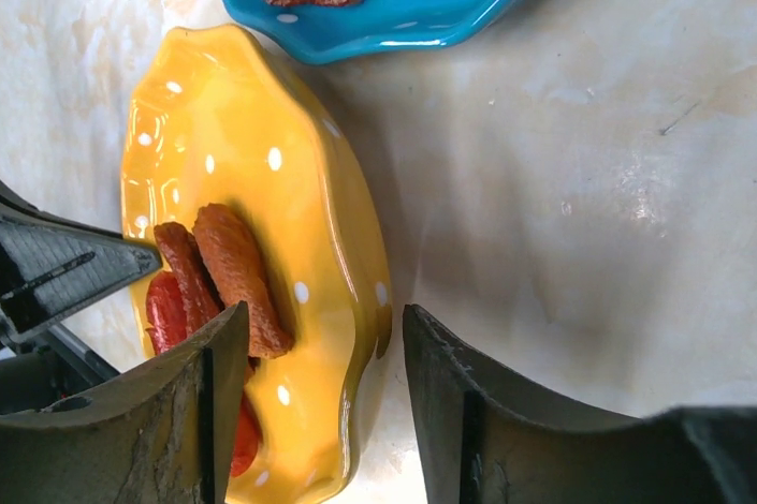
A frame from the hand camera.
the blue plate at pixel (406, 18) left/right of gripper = right
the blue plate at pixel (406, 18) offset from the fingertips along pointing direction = 63 mm
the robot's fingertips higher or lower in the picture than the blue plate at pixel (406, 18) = lower
